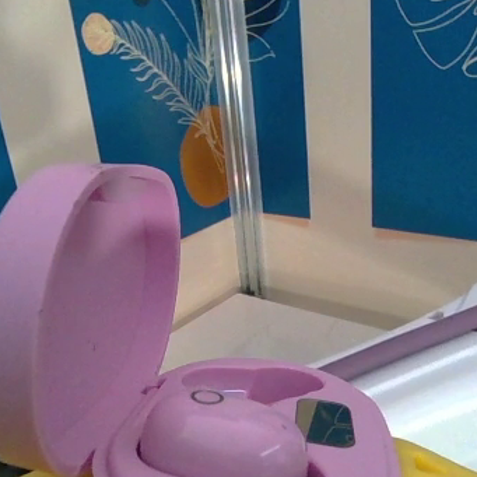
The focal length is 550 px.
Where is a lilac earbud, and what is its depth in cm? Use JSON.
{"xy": [231, 444], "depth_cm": 6.3}
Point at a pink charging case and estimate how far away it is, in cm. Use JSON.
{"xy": [79, 272], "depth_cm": 7.9}
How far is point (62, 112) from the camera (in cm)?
67.8
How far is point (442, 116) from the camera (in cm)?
72.2
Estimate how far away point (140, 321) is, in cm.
10.3
